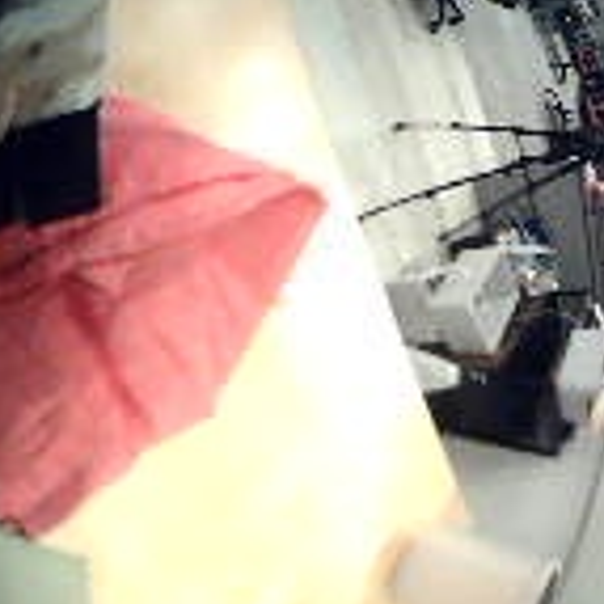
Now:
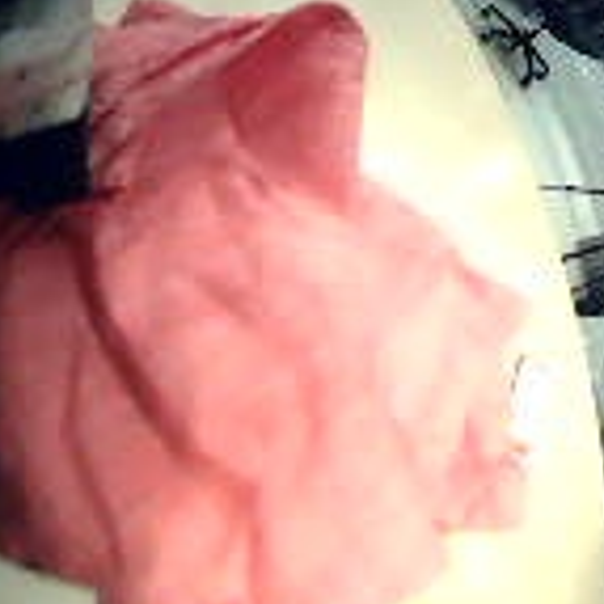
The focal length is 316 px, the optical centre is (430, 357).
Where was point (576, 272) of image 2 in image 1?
[470, 211]
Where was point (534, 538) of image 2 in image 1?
[300, 383]
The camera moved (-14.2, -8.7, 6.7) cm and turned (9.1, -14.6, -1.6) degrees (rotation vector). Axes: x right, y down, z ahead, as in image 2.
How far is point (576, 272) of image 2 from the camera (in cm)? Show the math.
In image 1: (470, 211)
Lens distortion: too large to triangulate
Depth by eye ~ 182.4 cm
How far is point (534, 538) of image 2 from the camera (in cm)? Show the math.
In image 1: (300, 383)
Lens distortion: too large to triangulate
Depth by eye ~ 24.7 cm
